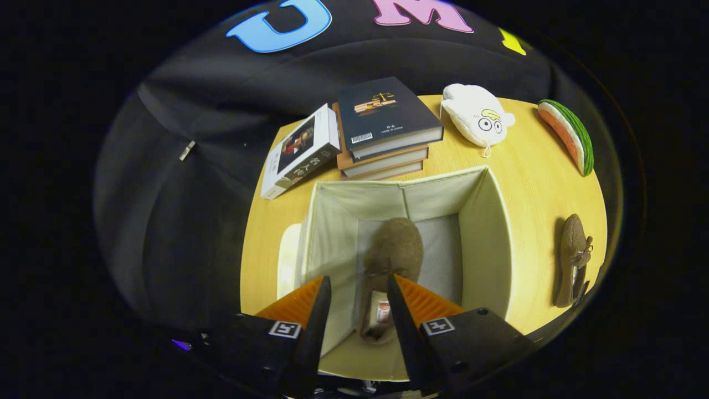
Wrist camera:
farther from camera: the point at (374, 172) or the point at (288, 225)? Answer in a sentence.
Of the two, the point at (374, 172) and the point at (288, 225), the farther is the point at (288, 225).

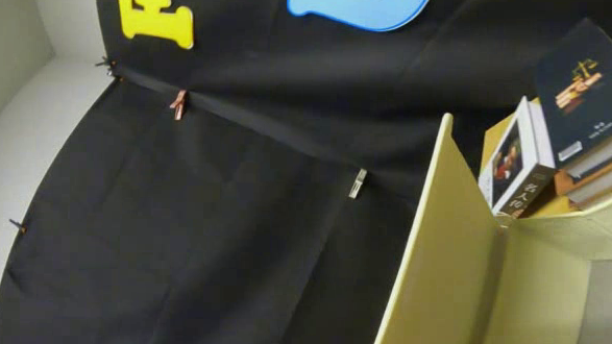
farther from camera: the point at (228, 306) or the point at (323, 126)? Answer in a sentence.
Of the two, the point at (228, 306) and the point at (323, 126), the farther is the point at (323, 126).

